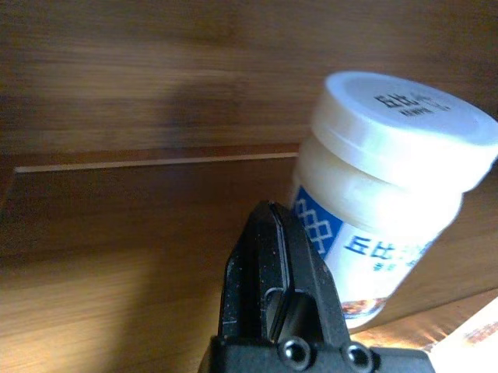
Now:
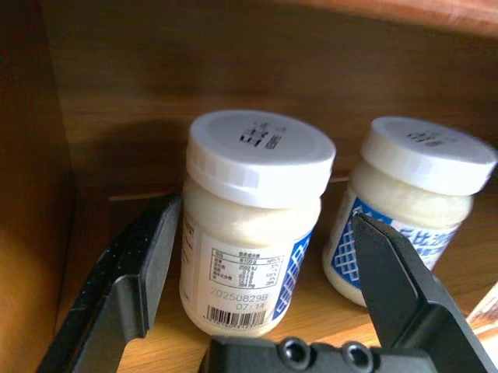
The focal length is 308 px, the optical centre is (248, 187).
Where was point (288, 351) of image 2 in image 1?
on the gripper
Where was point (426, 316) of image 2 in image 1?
on the gripper
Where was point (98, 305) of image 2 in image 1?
on the gripper
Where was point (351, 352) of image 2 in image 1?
on the gripper
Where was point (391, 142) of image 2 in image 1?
[344, 106]
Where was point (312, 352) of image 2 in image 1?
on the gripper
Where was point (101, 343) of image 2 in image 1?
on the gripper
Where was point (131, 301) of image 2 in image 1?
on the gripper
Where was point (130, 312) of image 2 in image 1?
on the gripper
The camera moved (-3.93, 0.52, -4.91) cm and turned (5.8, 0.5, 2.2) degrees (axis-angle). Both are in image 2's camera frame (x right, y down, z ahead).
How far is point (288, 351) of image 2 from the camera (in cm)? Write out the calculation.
In image 1: it moves with the camera, so can't triangulate
Estimated depth ≈ 6.1 cm
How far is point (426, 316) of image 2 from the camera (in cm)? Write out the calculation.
In image 1: it moves with the camera, so can't triangulate
Estimated depth ≈ 7.1 cm
